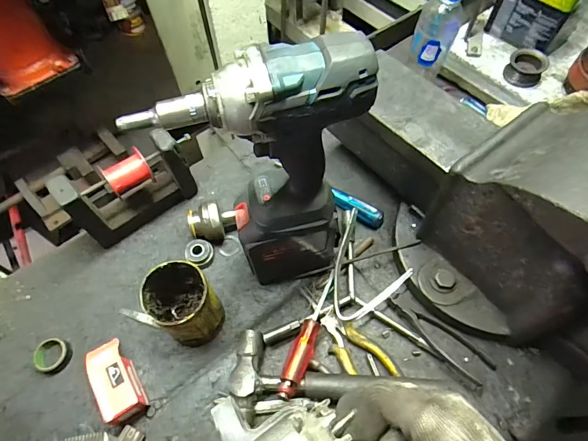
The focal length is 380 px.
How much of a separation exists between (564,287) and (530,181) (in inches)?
4.13

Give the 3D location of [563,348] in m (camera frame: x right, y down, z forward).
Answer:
(0.311, 0.148, 0.453)

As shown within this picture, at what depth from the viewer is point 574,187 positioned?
310 millimetres

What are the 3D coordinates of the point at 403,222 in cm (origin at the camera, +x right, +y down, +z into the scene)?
(15.5, 0.3, 54.8)

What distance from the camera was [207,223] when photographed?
530 millimetres

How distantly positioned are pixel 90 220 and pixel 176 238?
0.125 meters

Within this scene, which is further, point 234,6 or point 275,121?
point 234,6

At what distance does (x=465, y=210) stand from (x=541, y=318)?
5.68 inches

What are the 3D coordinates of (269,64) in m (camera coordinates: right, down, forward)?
(-0.018, -0.110, 0.268)

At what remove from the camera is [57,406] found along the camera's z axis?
464 millimetres

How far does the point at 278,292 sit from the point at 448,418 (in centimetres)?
31.5

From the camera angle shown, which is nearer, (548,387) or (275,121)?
(275,121)

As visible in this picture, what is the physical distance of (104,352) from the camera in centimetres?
46.0

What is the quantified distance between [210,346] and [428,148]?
0.372 meters

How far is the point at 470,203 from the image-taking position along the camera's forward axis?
1.346 ft

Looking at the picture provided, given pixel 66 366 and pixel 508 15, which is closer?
pixel 66 366

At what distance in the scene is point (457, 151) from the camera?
456 millimetres

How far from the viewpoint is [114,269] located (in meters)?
0.557

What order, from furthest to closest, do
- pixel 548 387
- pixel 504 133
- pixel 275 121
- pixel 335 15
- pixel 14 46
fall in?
pixel 335 15, pixel 14 46, pixel 548 387, pixel 504 133, pixel 275 121

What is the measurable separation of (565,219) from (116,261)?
546 millimetres

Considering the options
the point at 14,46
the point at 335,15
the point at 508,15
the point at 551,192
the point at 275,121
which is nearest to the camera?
the point at 275,121

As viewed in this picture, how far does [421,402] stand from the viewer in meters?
0.253

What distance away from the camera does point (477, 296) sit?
48.8 centimetres
